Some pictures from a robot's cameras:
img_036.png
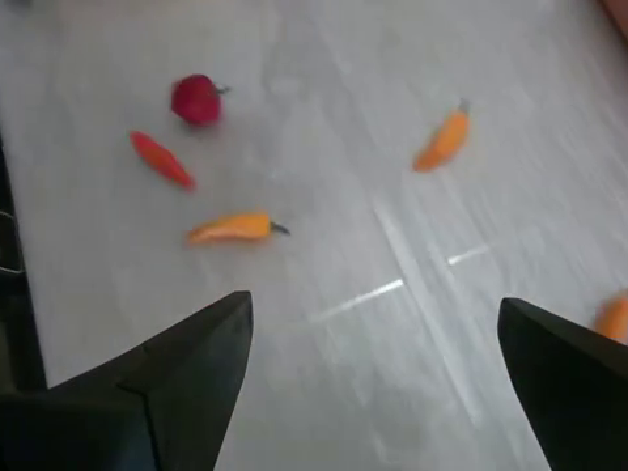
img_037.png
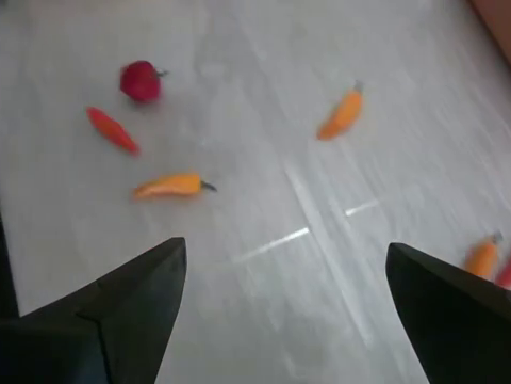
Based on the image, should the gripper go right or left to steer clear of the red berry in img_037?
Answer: right
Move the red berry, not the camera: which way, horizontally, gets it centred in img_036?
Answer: right
